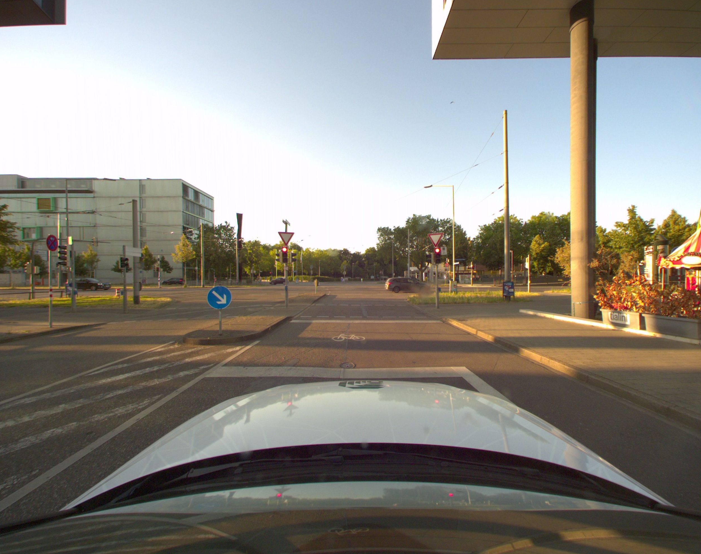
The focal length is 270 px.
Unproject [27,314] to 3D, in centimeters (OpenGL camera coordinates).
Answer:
(-1582, -184, -1377)

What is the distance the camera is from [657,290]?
20.2ft

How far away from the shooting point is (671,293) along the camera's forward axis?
5.75 metres

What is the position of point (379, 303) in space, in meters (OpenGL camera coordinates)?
(1.81, -1.63, -16.81)

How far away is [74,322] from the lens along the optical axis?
11628 millimetres

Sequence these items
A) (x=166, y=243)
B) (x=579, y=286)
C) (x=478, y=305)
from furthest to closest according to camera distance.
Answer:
1. (x=166, y=243)
2. (x=478, y=305)
3. (x=579, y=286)

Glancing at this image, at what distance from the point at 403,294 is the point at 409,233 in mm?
41124

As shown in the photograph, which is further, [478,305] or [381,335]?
[478,305]

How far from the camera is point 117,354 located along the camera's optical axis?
6078 millimetres

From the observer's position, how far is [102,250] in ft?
230

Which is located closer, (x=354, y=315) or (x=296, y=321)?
(x=296, y=321)

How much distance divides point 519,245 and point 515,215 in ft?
44.9

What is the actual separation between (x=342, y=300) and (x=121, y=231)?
78147mm

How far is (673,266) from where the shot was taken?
286 inches

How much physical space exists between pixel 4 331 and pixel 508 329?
15701 mm

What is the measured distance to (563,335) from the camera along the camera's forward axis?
21.0ft

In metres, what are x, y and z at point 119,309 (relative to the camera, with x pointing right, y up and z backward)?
(-13.08, -1.83, -15.76)

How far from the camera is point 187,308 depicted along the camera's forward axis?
53.1ft

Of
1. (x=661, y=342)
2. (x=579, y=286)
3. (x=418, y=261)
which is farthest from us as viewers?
(x=418, y=261)

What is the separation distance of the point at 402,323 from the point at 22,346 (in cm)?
1064

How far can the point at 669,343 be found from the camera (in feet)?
17.7

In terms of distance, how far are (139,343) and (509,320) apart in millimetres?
10914

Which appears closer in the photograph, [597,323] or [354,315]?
[597,323]
